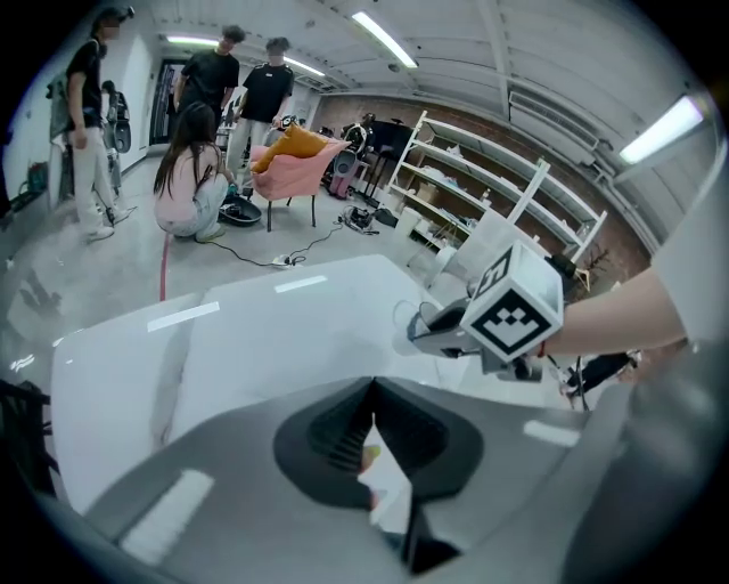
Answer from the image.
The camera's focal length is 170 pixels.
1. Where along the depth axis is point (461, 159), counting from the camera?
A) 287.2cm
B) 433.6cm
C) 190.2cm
C
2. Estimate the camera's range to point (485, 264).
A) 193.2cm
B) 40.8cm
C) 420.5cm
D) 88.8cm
D
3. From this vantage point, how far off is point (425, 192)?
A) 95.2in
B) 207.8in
A
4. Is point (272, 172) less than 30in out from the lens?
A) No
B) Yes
A
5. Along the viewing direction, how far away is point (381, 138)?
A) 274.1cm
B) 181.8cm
A
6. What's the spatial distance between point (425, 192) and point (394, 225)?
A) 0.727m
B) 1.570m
A
